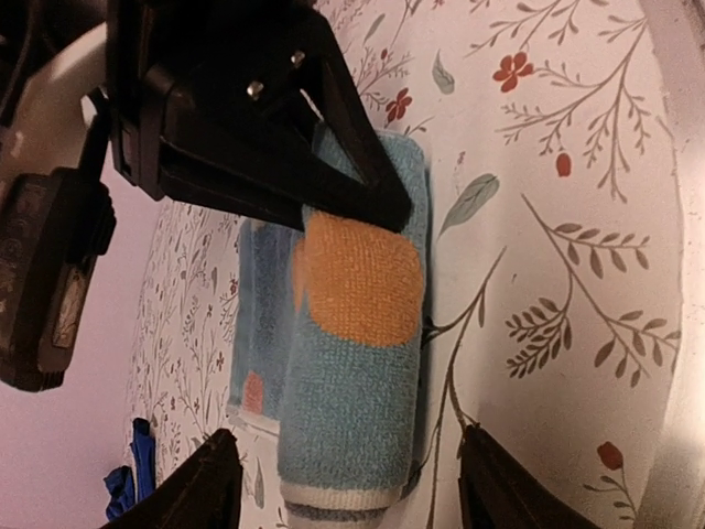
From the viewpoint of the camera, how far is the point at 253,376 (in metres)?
0.198

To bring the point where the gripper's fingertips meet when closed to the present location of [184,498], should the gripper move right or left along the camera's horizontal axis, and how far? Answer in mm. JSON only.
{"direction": "left", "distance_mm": 33}

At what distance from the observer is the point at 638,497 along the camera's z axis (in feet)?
0.207

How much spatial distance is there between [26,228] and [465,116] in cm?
15.1

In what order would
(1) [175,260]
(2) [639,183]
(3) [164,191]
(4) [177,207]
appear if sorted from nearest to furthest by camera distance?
1. (2) [639,183]
2. (3) [164,191]
3. (1) [175,260]
4. (4) [177,207]

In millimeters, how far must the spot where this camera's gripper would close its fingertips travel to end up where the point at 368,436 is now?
6

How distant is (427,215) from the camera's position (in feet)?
0.475

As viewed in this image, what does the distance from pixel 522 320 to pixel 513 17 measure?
127 millimetres

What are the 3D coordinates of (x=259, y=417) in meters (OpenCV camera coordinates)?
(-0.050, 0.087, 0.191)

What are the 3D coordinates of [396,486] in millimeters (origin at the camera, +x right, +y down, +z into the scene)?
(14, 66, 95)

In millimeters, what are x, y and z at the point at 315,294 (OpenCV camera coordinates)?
(-10, 10, 108)

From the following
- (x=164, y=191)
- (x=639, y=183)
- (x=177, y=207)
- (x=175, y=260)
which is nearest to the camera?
(x=639, y=183)

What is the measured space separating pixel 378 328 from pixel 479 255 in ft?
0.151

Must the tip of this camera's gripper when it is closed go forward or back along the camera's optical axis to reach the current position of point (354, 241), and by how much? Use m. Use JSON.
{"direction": "forward", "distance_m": 0.018}

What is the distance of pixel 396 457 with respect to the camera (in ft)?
0.317

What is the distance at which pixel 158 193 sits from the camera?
12.7 centimetres

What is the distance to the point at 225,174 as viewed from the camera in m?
0.114

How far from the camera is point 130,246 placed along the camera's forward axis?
597 millimetres

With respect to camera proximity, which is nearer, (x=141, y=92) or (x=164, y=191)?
(x=141, y=92)

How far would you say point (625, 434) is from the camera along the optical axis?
0.072 meters

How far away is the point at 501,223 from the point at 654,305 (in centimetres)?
5.7

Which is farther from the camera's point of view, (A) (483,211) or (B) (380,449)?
(A) (483,211)

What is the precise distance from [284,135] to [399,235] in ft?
0.160

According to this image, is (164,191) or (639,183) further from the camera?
(164,191)

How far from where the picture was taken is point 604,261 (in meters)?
0.089

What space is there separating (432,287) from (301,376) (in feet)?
0.197

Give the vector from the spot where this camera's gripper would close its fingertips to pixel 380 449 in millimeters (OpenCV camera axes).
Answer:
(8, 1, 1)
